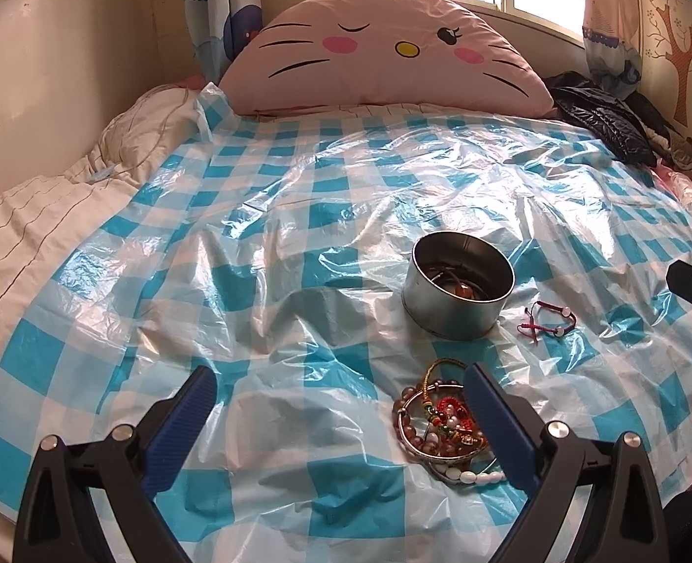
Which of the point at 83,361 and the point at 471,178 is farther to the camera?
the point at 471,178

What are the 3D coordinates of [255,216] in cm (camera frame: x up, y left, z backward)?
(8.7, 11.9, -38.5)

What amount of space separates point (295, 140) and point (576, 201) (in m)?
0.616

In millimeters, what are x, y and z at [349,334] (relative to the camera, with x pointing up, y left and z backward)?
(-44, -3, -251)

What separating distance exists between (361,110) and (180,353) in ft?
2.652

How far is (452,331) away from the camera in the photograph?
241 mm

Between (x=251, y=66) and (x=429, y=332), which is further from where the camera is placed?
(x=251, y=66)

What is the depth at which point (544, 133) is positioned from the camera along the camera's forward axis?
66.4 centimetres

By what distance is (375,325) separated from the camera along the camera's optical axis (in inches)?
9.86

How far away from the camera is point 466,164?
1.641 ft

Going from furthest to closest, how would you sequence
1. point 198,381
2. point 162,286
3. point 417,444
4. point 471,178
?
1. point 471,178
2. point 162,286
3. point 417,444
4. point 198,381

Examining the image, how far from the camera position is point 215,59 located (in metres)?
0.665

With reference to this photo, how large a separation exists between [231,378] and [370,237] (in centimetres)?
20.5

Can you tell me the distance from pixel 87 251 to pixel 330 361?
299 millimetres

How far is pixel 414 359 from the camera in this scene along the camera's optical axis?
0.753 feet

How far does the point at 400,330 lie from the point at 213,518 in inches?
8.04

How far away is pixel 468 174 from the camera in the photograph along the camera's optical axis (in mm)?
472

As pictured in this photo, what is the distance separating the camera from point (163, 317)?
25.3cm

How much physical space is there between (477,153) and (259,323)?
0.516 m

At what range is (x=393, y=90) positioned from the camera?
76.0cm

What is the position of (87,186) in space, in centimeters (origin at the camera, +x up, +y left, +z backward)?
(16.6, 44.1, -35.8)

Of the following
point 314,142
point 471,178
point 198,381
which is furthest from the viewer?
point 314,142

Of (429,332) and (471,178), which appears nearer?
(429,332)
